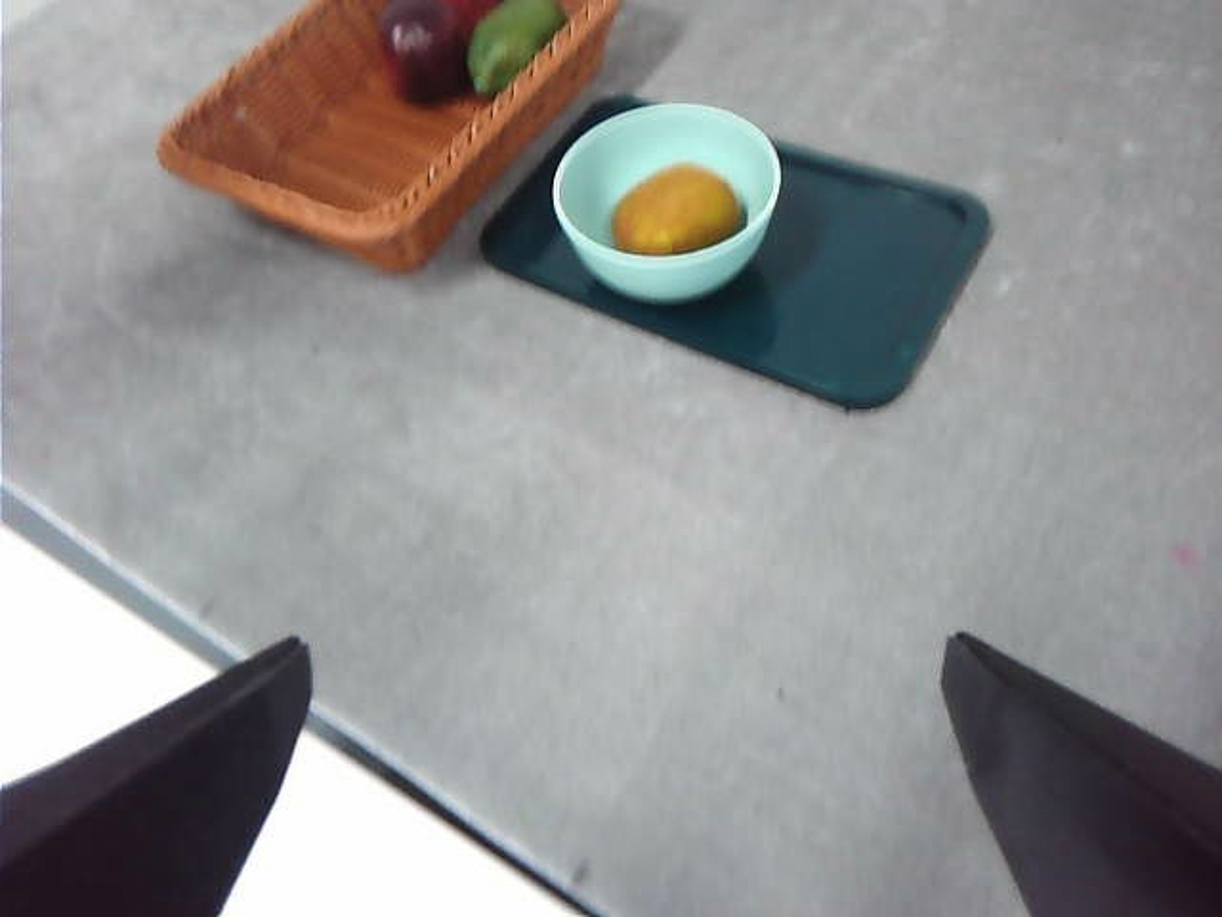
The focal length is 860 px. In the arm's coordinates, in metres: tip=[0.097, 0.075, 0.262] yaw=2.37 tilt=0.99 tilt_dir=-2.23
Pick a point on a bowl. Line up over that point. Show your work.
Bowl: at (634, 144)
Where the gripper would land: (729, 913)
Error right in the picture ≈ -0.028 m
Error up in the picture ≈ 0.383 m
Picture right, in the arm's axes = (cos(yaw), sin(yaw)) = (cos(2.37), sin(2.37)) = (-0.717, 0.697)
Picture up, in the arm's axes = (-sin(yaw), cos(yaw)) = (-0.697, -0.717)
Move = error right × picture right + error up × picture up = -0.028 × (-0.717, 0.697) + 0.383 × (-0.697, -0.717) = (-0.247, -0.294) m
Target = tip + move = (0.097, 0.075) + (-0.247, -0.294) = (-0.150, -0.219) m
Length of the move = √((-0.247)² + (-0.294)²) = 0.384 m
Lined up to begin with (within 0.02 m)? 0.384 ≥ 0.02, so no
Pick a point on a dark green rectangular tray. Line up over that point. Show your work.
Dark green rectangular tray: at (854, 277)
Where the gripper would land: (729, 913)
Error right in the picture ≈ 0.088 m
Error up in the picture ≈ 0.311 m
Picture right, in the arm's axes = (cos(yaw), sin(yaw)) = (cos(2.37), sin(2.37)) = (-0.717, 0.697)
Picture up, in the arm's axes = (-sin(yaw), cos(yaw)) = (-0.697, -0.717)
Move = error right × picture right + error up × picture up = 0.088 × (-0.717, 0.697) + 0.311 × (-0.697, -0.717) = (-0.280, -0.162) m
Target = tip + move = (0.097, 0.075) + (-0.280, -0.162) = (-0.183, -0.087) m
Length of the move = √((-0.280)² + (-0.162)²) = 0.323 m
Lined up to begin with (within 0.02 m)? 0.323 ≥ 0.02, so no
